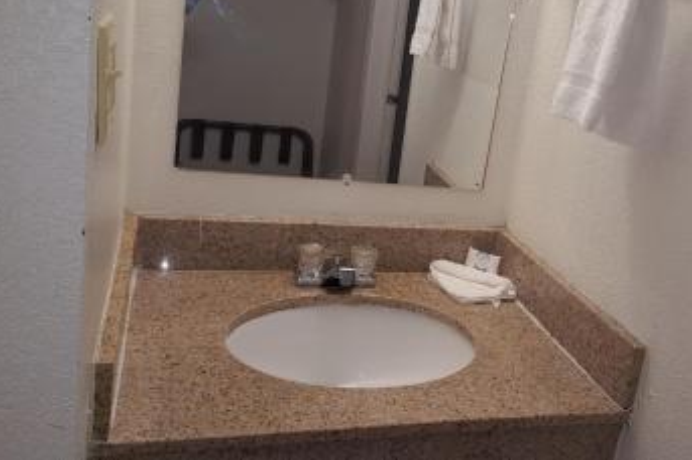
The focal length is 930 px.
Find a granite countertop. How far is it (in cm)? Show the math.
Location: (295, 412)
Edges: (126, 364), (626, 412)
Size in the image = √((626 − 126)² + (412 − 364)²) = 502 px
Real size ≈ 83.5 cm
Distance from the camera = focal length × real size ÷ size in the image = 930 × 83.5 ÷ 502 = 154.7 cm
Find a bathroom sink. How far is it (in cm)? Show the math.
Location: (352, 346)
Edges: (226, 341), (473, 350)
Size in the image = √((473 − 226)² + (350 − 341)²) = 247 px
Real size ≈ 49.4 cm
Distance from the camera = focal length × real size ÷ size in the image = 930 × 49.4 ÷ 247 = 186.0 cm
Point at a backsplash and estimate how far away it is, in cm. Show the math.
Location: (285, 243)
Edges: (136, 243), (491, 243)
Size in the image = 491 − 136 = 355 px
Real size ≈ 71.9 cm
Distance from the camera = focal length × real size ÷ size in the image = 930 × 71.9 ÷ 355 = 188.4 cm
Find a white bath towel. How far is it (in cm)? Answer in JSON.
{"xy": [616, 39], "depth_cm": 145.5}
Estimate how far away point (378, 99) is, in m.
1.933
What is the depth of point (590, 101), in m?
1.487
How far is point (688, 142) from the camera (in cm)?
149.8
